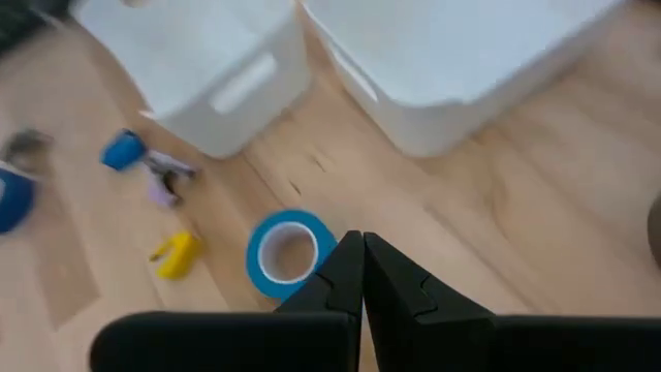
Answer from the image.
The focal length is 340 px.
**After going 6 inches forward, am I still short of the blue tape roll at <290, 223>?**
No

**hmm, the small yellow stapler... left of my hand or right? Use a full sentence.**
In the photo, the small yellow stapler is found to the left of the gripper.

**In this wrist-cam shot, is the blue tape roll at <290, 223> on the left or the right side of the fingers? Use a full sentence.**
In this image, the blue tape roll at <290, 223> sits on the gripper's left.

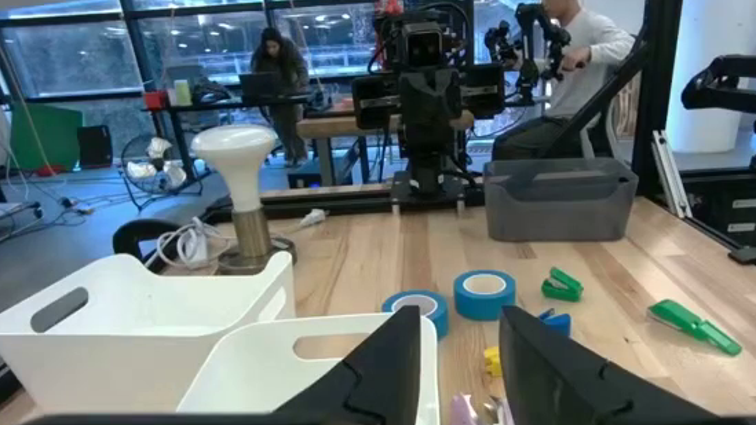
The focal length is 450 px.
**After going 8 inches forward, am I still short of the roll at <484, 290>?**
Yes

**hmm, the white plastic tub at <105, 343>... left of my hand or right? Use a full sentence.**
In the photo, the white plastic tub at <105, 343> is found to the left of the gripper.

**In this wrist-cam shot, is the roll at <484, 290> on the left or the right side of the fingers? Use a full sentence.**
In this image, the roll at <484, 290> sits on the gripper's right.

